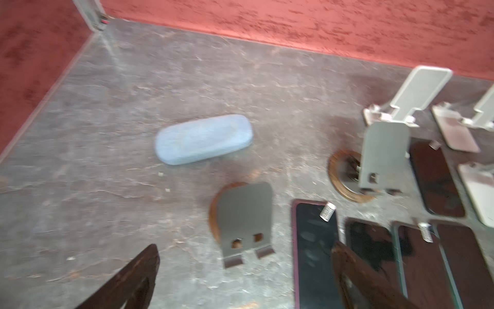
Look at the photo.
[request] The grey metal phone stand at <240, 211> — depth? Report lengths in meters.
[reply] 0.198 m.
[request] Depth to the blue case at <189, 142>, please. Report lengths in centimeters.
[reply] 28.2 cm.
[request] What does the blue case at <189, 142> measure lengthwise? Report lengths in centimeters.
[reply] 16.2 cm.
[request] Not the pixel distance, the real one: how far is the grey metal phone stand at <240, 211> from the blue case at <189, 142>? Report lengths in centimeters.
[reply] 14.3 cm.
